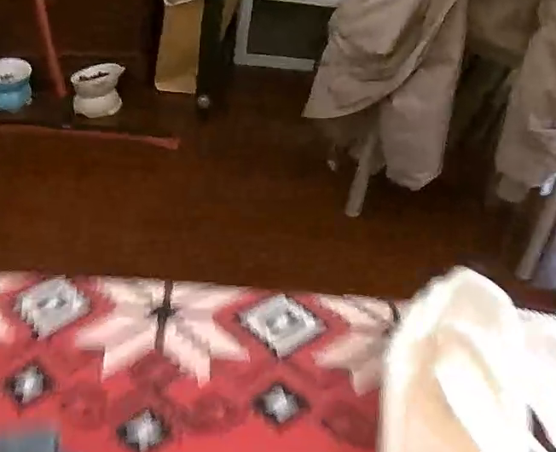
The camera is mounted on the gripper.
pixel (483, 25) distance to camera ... 0.90 m
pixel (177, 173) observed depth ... 1.34 m
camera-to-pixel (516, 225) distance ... 1.27 m
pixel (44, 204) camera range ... 1.24 m
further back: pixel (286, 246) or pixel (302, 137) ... Pixel (302, 137)
